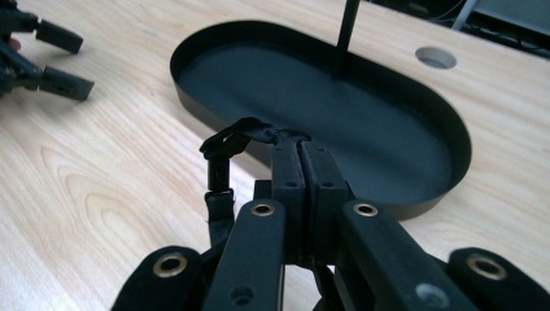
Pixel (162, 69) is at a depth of 32 centimeters.
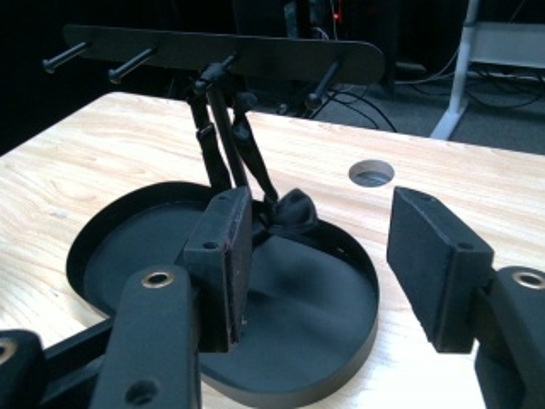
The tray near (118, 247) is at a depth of 39 centimeters.
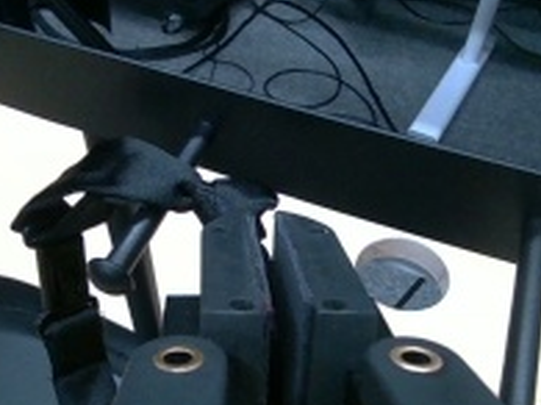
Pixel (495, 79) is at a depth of 159 centimeters.
